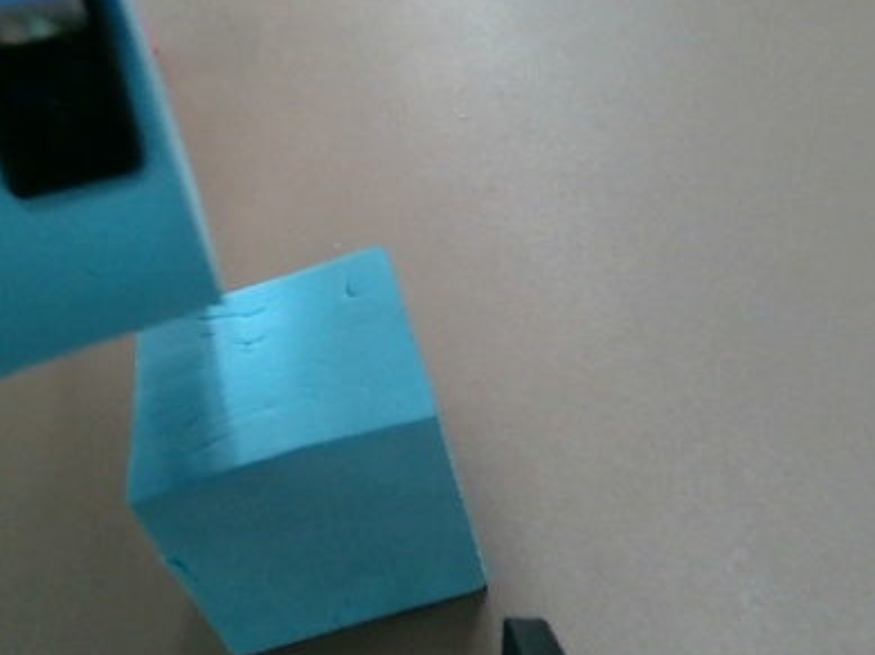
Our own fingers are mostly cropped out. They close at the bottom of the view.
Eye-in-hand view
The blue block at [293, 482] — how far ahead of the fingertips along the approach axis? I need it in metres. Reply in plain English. The blue block at [293, 482] is 0.009 m ahead.
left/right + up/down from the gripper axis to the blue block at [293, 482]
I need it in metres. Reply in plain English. Needs 0.007 m right and 0.027 m up to point at the blue block at [293, 482].
